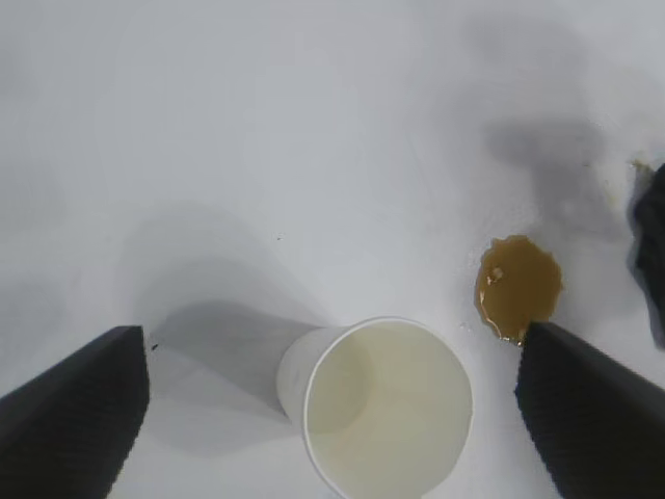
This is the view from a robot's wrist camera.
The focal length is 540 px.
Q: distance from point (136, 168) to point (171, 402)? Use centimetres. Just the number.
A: 11
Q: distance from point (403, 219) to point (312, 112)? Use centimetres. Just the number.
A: 7
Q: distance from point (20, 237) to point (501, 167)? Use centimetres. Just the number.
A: 25
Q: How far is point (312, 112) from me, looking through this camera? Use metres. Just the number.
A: 0.28
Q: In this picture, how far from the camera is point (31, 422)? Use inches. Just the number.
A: 3
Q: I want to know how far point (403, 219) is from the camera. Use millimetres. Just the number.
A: 289
